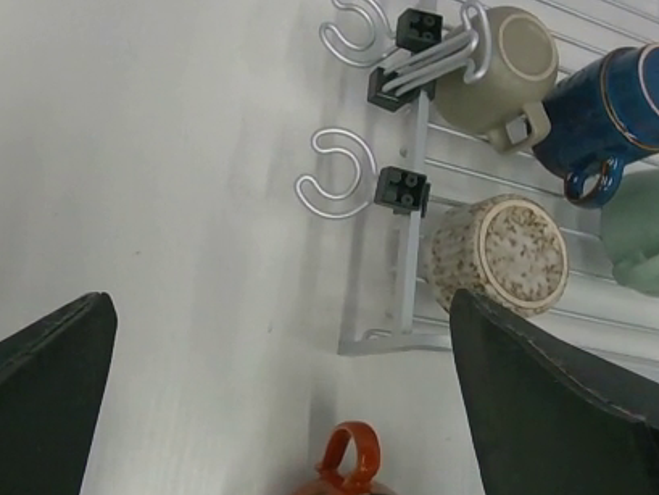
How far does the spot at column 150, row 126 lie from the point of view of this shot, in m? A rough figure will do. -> 0.35 meters.
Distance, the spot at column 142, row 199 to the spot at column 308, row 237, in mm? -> 102 millimeters.
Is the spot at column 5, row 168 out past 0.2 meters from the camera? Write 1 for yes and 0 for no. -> 1
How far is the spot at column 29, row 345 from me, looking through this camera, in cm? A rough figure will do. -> 10 centimeters.
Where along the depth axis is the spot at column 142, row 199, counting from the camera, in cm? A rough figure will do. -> 35 centimeters.
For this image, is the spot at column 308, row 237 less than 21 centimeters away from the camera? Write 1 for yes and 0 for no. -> 0
